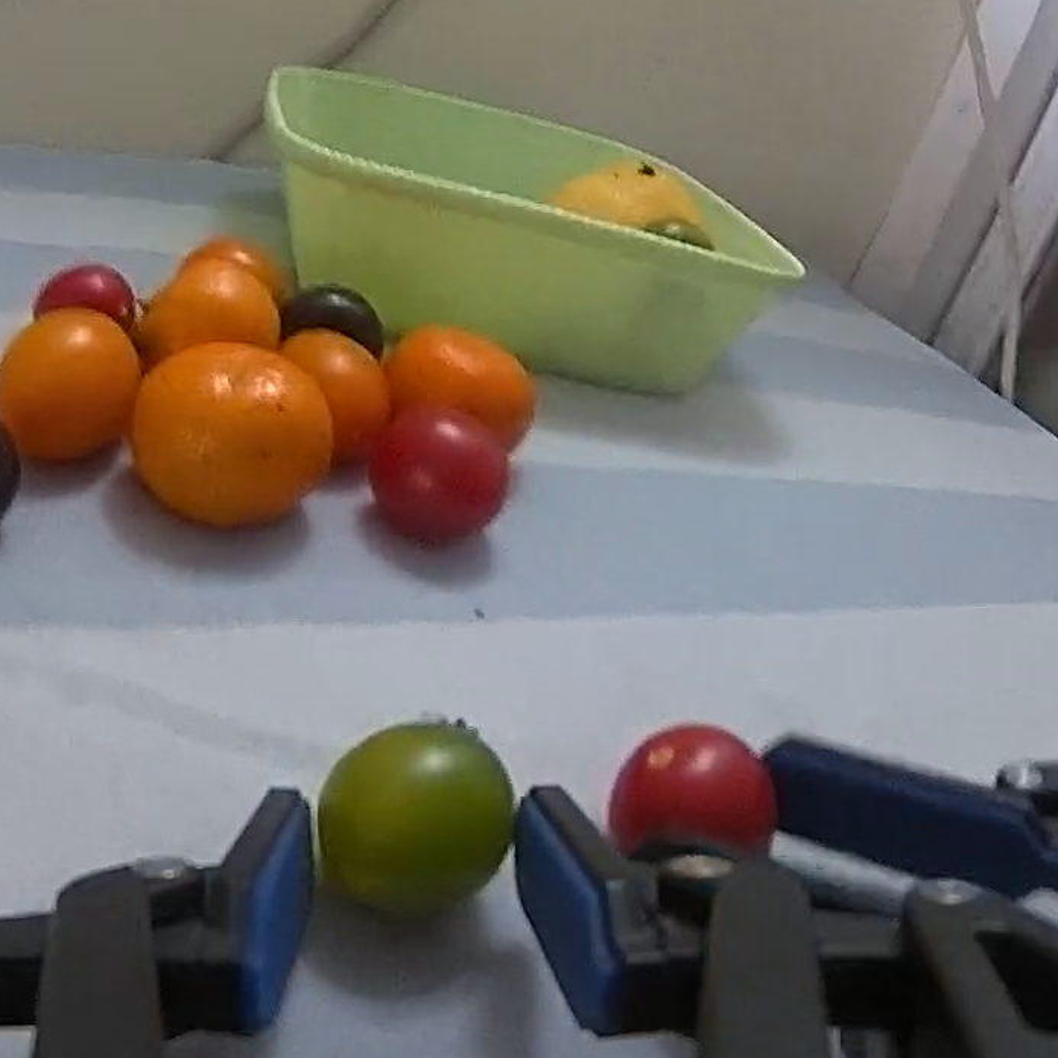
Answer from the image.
For the green basket at <415, 196> to end up at the small orange fruit at <230, 423>, does it shift right or left? Return JSON.
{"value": "left"}
Considering only width, is the small orange fruit at <230, 423> too wide to pass between fingers opened to 1.9 centimeters? Return JSON.
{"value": true}
can you tell me if the small orange fruit at <230, 423> is down or up from the green basket at <415, 196> in the picture? Return JSON.
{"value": "down"}
